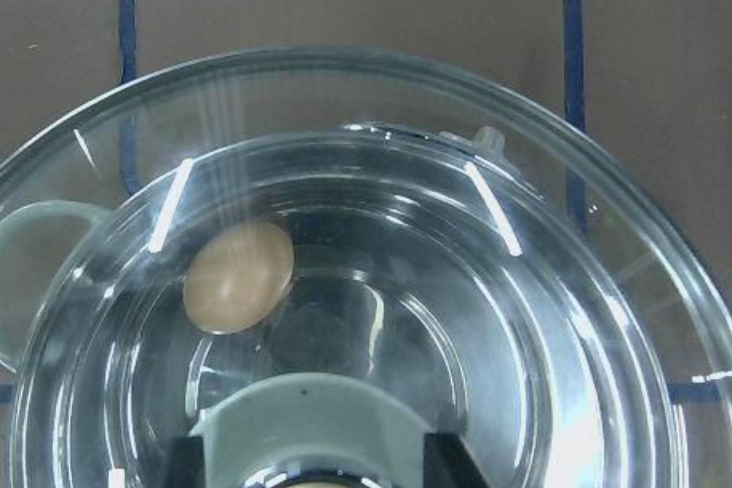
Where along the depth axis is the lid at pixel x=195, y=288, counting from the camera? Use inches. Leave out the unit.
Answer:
11.2
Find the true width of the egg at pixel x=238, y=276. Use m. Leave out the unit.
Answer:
0.052
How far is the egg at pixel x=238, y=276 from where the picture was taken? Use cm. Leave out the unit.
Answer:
28.7
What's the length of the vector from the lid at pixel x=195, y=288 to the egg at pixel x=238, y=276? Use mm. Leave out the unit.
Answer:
17
